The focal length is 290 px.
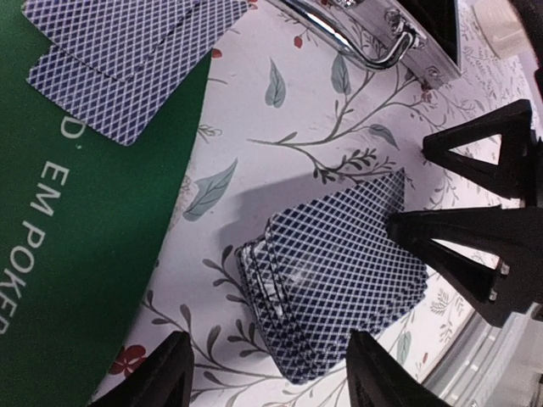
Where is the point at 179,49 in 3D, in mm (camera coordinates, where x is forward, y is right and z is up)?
(100, -36, 60)

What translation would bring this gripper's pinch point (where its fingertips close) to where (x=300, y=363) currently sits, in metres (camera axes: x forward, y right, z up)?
(0.005, 0.012, -0.011)

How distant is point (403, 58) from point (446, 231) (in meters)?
0.133

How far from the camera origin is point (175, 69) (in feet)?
0.316

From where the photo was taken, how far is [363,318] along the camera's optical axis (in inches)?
4.34

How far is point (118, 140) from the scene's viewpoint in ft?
0.285

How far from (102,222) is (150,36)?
3.02 inches

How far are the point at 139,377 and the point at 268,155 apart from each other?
0.324 ft

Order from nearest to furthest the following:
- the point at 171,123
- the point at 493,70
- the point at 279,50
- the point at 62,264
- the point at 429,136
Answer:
the point at 62,264, the point at 171,123, the point at 279,50, the point at 429,136, the point at 493,70

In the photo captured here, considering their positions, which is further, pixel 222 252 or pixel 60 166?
pixel 222 252

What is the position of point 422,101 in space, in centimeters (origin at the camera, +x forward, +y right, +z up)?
(18.5, 11.3, 7.3)

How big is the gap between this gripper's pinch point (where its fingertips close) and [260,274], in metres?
0.027

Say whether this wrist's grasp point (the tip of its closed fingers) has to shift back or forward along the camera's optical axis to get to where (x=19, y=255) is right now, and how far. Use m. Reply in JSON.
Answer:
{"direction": "back", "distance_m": 0.017}

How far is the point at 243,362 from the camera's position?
0.112 m

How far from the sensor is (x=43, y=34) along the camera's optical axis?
0.268 ft

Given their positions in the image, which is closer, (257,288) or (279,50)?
(257,288)

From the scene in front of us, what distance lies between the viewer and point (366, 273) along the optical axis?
0.117m

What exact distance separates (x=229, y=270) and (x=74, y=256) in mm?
61

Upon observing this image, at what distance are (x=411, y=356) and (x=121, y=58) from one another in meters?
0.233

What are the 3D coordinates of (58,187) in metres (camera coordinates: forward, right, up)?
(0.086, -0.076, 0.004)

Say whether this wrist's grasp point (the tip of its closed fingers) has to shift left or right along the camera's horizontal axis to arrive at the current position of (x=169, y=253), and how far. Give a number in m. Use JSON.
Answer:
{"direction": "left", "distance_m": 0.038}

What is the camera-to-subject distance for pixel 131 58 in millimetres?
96

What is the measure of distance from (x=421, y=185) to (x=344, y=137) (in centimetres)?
7.0

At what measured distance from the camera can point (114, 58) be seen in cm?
9.4

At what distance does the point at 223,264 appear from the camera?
113 mm

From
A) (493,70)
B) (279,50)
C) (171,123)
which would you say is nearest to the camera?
(171,123)

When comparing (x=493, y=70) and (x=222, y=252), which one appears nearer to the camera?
(x=222, y=252)
